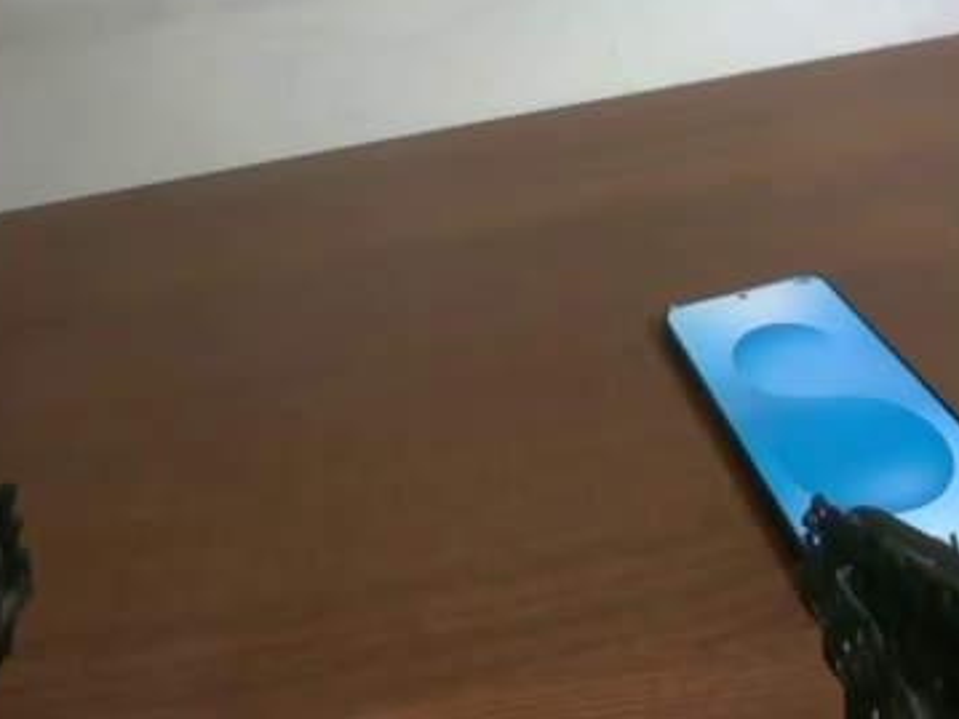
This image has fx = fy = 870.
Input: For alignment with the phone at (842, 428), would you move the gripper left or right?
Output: right
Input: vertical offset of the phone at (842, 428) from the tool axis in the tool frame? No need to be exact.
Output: 13 centimeters down
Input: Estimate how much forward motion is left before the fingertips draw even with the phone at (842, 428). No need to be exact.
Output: 18 centimeters
